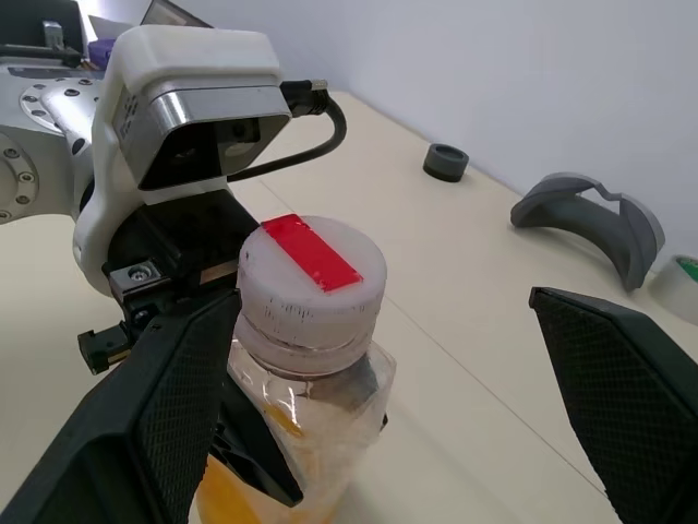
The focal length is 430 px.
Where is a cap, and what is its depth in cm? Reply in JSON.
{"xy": [301, 328], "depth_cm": 10.7}
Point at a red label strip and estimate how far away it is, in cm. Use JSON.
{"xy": [321, 262], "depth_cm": 11.6}
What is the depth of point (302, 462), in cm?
11.8
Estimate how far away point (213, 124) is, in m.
0.11
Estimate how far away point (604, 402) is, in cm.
7.5
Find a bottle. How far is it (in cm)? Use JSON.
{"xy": [307, 360], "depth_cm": 11.4}
